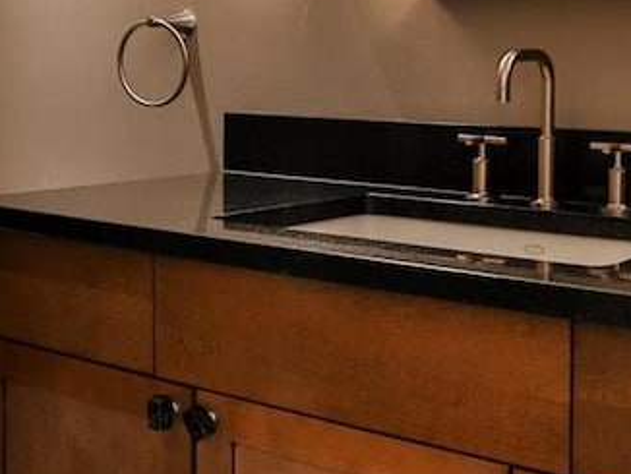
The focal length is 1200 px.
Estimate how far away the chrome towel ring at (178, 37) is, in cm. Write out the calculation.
Edges: (156, 15), (156, 110)
Actual span ≈ 17.9 cm
Apparent span = 110 - 15 = 95 px
Depth = focal length · actual span / apparent span = 1200 · 17.9 / 95 = 226.1 cm
